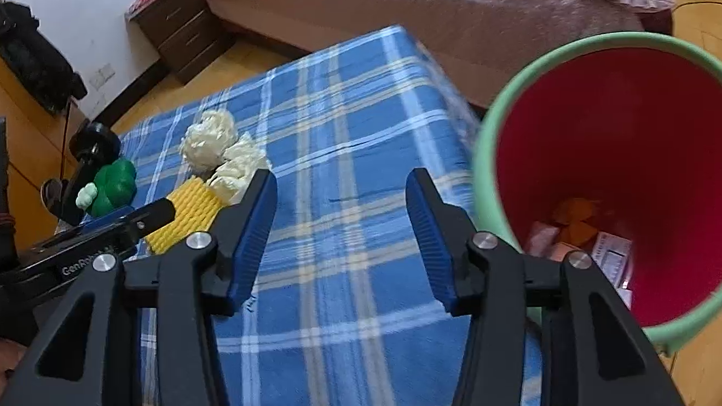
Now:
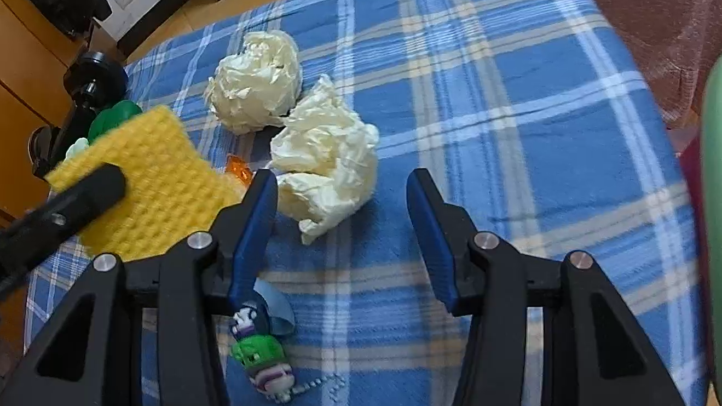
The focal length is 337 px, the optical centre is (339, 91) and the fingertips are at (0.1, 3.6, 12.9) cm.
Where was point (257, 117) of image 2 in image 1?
[210, 159]
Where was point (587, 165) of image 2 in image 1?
[391, 167]
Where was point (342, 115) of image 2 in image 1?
[255, 151]
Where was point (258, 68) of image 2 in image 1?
[209, 130]
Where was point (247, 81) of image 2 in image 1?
[203, 137]
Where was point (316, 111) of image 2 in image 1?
[239, 149]
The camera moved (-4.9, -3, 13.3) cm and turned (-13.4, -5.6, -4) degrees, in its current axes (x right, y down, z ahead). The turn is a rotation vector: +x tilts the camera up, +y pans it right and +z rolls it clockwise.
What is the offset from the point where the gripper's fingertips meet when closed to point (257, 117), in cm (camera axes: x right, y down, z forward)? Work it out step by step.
Match in image 1: (210, 159)
Lens distortion: too large to triangulate
Estimated depth ~ 18.4 cm
Right of the camera = (x - centre x) * depth / focal length = (257 - 339) * 18.4 / 337 = -4.5 cm
Down from the camera = (y - centre y) * depth / focal length = (117 - 91) * 18.4 / 337 = 1.4 cm
Offset = (right, down, depth) - fingertips = (-4.5, 1.4, 18.4) - (0.1, 3.6, 12.9) = (-4.6, -2.2, 5.5) cm
Between the fingers? no
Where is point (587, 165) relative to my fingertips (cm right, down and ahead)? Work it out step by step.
Match in image 1: (391, 167)
Lens distortion: too large to triangulate
Estimated depth ~ 11.8 cm
Right of the camera ~ 11.1 cm
Down from the camera ~ 3.3 cm
Offset = (right, down, depth) - fingertips = (11.1, 3.3, 11.8) - (0.1, 3.6, 12.9) = (11.0, -0.3, -1.1) cm
Between the fingers? no
